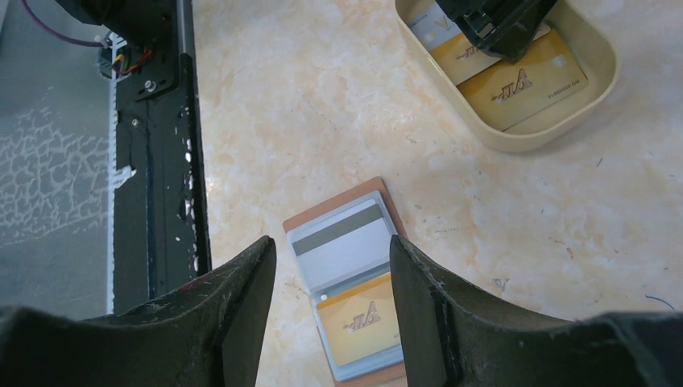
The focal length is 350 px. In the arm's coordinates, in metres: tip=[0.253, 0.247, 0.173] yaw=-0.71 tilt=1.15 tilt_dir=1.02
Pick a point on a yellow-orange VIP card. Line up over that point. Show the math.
Yellow-orange VIP card: at (357, 314)
Spot straight below the gripper: (395, 264)
Gap right in the picture ≈ -0.031 m
Gap up in the picture ≈ -0.040 m
Picture right, in the arm's axes = (cos(yaw), sin(yaw)) = (cos(-0.71), sin(-0.71)) = (0.758, -0.652)
Picture up, in the arm's axes = (-sin(yaw), cos(yaw)) = (0.652, 0.758)
Move = gap right · picture right + gap up · picture up = -0.031 · (0.758, -0.652) + (-0.040) · (0.652, 0.758) = (-0.050, -0.010) m
New position = tip + move = (0.253, 0.247) + (-0.050, -0.010) = (0.203, 0.237) m
Length of the move = √((-0.050)² + (-0.010)²) = 0.051 m
Lined up before the move (within 0.02 m)? 0.051 ≥ 0.02, so no
